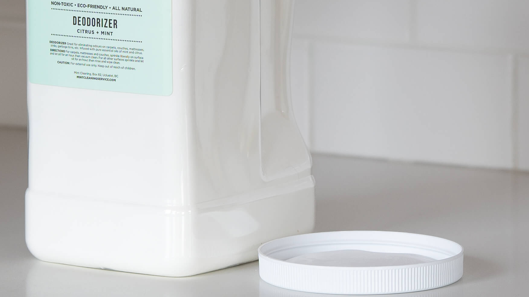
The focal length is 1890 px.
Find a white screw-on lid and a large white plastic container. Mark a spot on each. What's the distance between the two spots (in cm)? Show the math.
White screw-on lid: at (359, 262), depth ≈ 105.9 cm
Large white plastic container: at (163, 45), depth ≈ 103.4 cm
Offset across the image ≈ 16.5 cm
Depth offset = 105.9 - 103.4 = 2.5 cm
Distance = √(offset across the image² + depth offset²) = √(16.5² + 2.5²) = 16.7 cm
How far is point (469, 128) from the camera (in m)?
1.315
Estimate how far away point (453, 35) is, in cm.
131.3
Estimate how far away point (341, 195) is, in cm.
124.1
